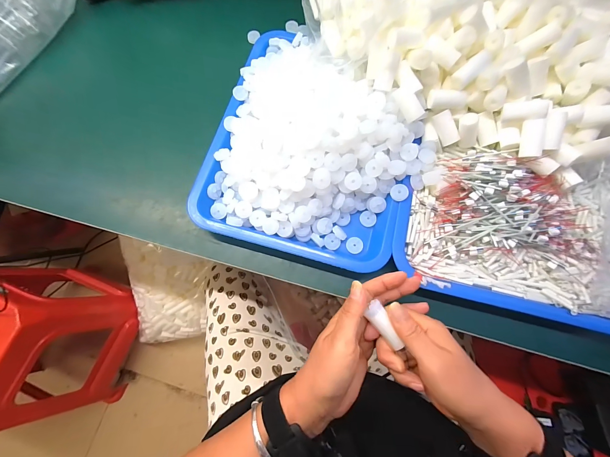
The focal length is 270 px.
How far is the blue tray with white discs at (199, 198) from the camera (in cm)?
34.7
